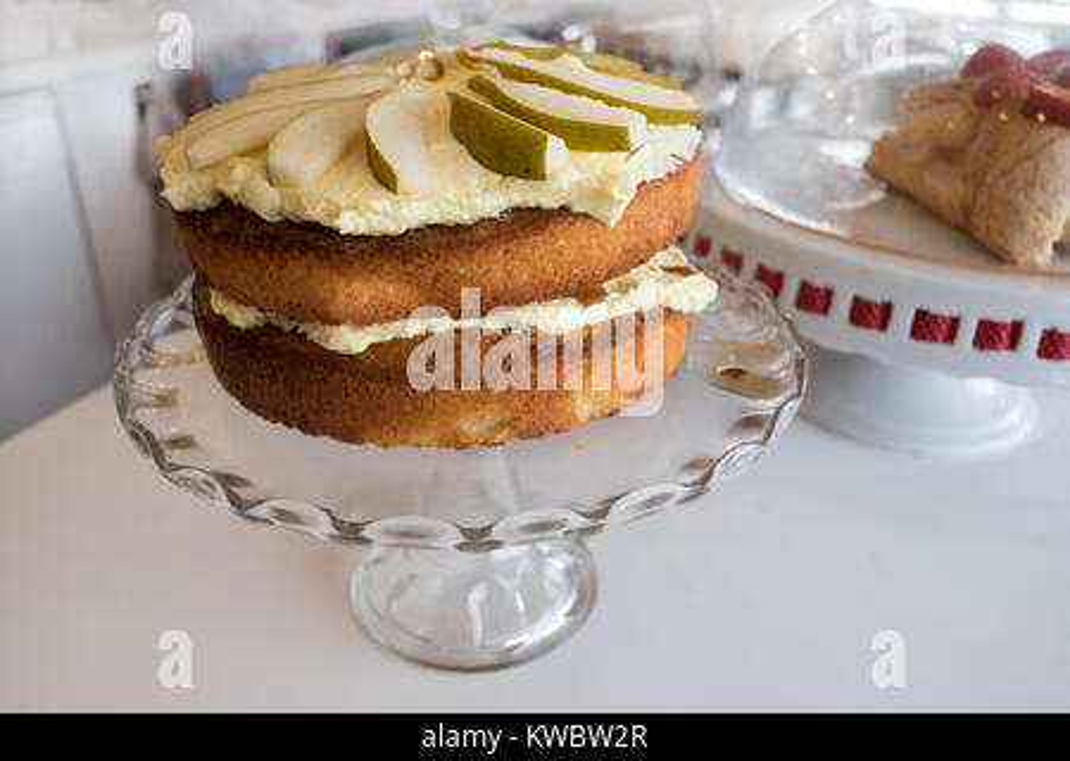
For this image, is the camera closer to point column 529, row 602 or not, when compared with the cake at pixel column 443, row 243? Nope
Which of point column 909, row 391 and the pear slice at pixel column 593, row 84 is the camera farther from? Point column 909, row 391
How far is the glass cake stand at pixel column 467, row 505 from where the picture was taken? About 53.9 cm
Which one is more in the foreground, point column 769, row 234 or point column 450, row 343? Point column 450, row 343
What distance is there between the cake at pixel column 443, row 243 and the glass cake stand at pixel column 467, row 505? About 10.5 cm
